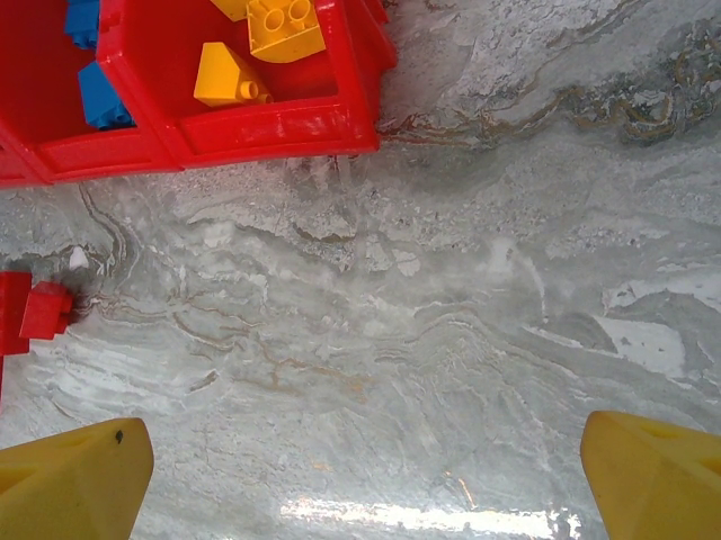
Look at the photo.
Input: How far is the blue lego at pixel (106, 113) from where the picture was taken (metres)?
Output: ~0.276 m.
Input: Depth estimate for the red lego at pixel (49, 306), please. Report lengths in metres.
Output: ~0.301 m.
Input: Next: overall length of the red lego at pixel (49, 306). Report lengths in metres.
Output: ~0.040 m.
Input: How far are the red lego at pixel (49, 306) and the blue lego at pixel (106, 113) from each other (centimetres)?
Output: ~13.9 cm.
